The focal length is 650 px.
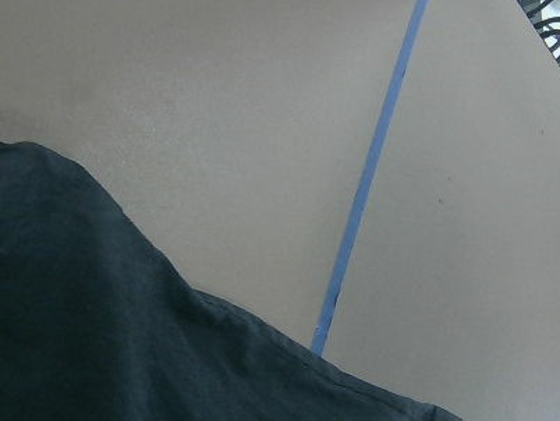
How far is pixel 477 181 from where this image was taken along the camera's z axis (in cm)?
48.0

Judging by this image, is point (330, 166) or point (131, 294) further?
point (330, 166)

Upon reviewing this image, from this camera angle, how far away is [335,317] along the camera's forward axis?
0.357 meters

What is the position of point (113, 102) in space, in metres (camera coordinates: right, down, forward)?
(-0.070, -0.046, 0.268)

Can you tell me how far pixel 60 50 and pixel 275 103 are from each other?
12.0cm

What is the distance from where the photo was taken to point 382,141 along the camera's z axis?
402mm

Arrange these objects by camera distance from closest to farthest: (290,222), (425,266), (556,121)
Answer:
(290,222), (425,266), (556,121)

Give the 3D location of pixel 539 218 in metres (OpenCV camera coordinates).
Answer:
(0.210, 0.006, 0.548)

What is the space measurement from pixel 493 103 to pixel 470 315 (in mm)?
165

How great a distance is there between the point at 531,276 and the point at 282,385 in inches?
11.49

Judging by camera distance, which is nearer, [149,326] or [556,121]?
[149,326]

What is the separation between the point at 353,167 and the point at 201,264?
0.412 feet

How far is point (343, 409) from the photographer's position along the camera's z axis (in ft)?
1.127

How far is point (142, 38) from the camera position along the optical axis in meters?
0.281

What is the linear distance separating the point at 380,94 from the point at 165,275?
0.658 ft

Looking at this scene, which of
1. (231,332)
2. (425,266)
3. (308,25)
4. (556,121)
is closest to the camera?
(231,332)

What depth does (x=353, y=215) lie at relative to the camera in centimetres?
37.6

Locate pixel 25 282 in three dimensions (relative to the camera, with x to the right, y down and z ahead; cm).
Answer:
(-9.2, 2.6, 22.8)

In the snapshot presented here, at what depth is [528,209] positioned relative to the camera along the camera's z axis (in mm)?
535

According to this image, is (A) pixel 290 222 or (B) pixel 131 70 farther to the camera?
(A) pixel 290 222

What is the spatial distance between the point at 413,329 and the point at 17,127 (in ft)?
0.881

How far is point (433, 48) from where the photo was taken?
0.454 metres

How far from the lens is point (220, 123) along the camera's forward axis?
309mm
